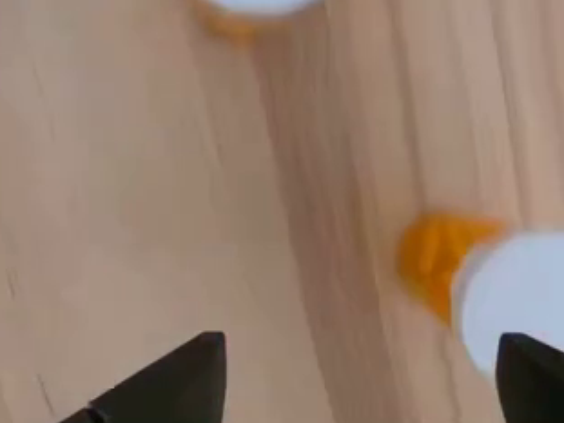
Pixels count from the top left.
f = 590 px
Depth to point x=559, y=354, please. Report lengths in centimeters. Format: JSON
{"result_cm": 9.1}

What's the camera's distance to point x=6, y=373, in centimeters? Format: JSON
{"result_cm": 20.7}

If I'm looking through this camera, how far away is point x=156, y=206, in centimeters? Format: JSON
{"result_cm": 20.6}

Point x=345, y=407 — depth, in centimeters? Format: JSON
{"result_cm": 22.5}

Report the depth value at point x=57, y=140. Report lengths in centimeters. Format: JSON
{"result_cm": 19.9}

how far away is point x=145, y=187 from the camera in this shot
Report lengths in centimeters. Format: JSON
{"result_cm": 20.4}

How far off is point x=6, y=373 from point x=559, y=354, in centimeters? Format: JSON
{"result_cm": 18.5}

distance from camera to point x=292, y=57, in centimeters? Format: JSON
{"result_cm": 20.4}

